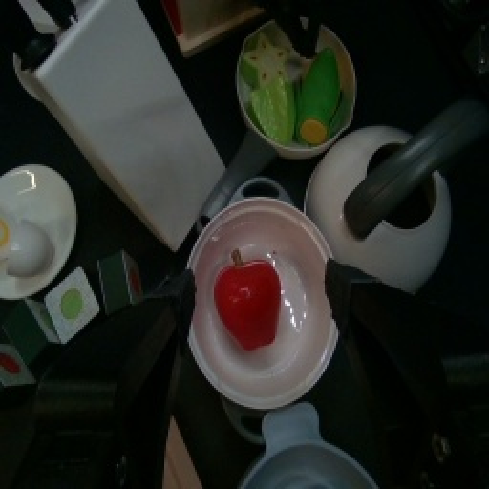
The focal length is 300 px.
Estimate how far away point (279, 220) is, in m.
0.248
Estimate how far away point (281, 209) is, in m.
0.240
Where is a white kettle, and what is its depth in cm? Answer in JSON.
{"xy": [379, 197], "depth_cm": 18.8}
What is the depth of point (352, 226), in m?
0.211
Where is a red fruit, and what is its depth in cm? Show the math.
Location: (247, 297)
Endpoints: (214, 300), (279, 300)
Size in pixels = 279 − 214 = 65 px
Real size ≈ 5.0 cm
Distance from the camera = focal length × real size / size in pixels = 300 × 5.0 / 65 = 23.1 cm
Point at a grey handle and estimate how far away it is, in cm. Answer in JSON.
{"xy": [436, 146], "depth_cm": 18.0}
